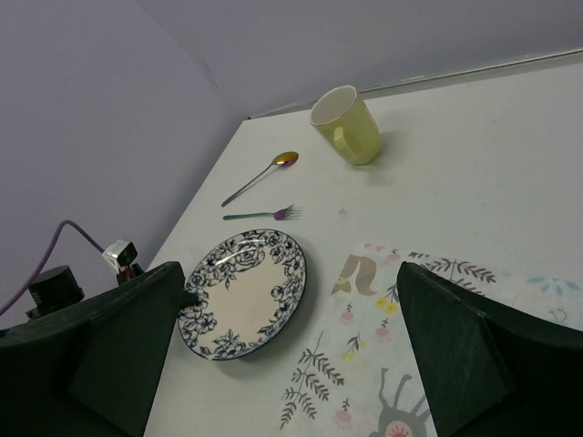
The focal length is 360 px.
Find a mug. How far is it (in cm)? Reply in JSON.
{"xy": [341, 117], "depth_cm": 51.0}
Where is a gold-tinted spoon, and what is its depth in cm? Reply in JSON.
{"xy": [284, 159], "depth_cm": 73.1}
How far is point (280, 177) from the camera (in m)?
0.723
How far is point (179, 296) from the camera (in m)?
0.146
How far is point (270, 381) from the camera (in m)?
0.461
